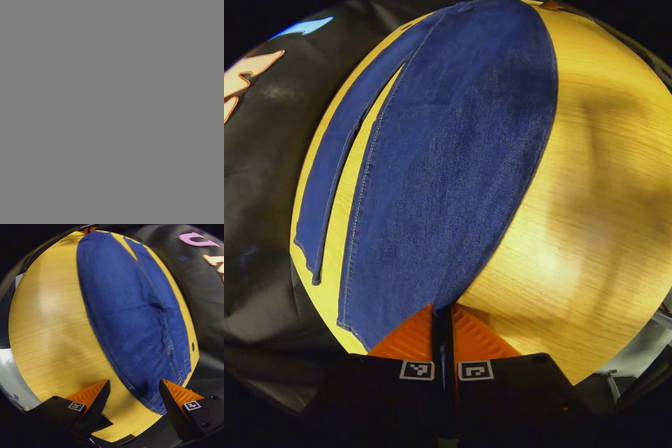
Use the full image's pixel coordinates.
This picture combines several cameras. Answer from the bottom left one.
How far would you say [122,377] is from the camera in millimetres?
149

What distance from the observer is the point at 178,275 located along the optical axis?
1.286 ft

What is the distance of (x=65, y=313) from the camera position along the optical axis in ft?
0.422

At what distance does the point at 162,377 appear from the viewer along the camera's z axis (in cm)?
19.0

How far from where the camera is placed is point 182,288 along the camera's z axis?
16.40 inches

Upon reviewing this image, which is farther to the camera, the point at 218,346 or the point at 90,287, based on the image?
the point at 218,346

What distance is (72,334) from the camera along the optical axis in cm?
13.0

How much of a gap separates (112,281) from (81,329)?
0.413ft

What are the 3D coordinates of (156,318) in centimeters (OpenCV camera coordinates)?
(10.7, -5.1, 22.2)

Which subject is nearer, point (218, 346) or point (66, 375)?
point (66, 375)

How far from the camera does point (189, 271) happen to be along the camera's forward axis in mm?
307

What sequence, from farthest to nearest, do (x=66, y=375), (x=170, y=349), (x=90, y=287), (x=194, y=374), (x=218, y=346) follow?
(x=194, y=374), (x=218, y=346), (x=170, y=349), (x=90, y=287), (x=66, y=375)

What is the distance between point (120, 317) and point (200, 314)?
53.3cm

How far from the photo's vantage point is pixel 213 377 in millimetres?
378

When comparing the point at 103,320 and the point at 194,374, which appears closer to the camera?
the point at 103,320

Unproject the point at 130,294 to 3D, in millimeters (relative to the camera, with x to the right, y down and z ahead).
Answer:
(34, -100, 190)

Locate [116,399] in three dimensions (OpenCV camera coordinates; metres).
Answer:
(0.000, 0.121, 0.136)

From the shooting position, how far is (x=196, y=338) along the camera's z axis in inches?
17.95

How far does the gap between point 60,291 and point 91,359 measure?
0.129m

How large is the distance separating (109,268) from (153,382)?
0.966 feet

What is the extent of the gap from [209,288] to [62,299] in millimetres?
621

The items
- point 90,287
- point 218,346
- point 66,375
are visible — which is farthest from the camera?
point 218,346

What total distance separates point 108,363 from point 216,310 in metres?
0.594
